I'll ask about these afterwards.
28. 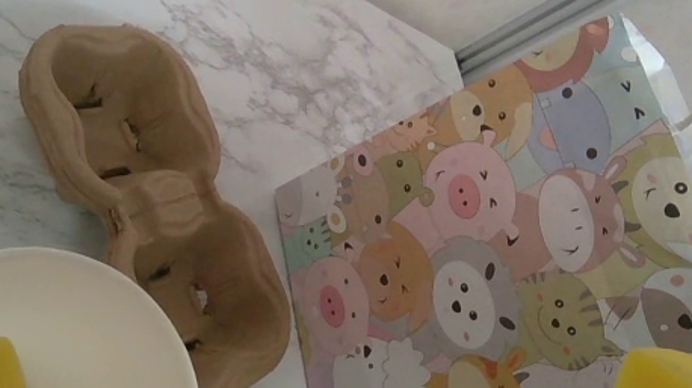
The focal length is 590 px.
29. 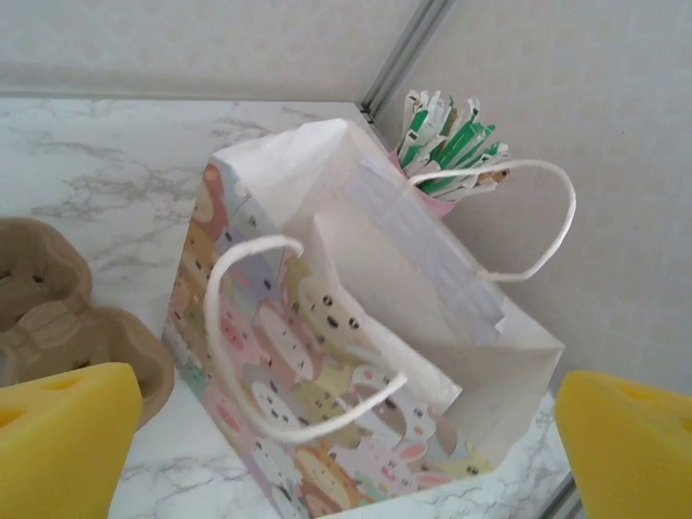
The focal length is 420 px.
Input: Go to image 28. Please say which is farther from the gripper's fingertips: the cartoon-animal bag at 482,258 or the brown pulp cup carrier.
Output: brown pulp cup carrier
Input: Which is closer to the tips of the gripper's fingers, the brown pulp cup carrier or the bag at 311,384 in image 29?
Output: bag
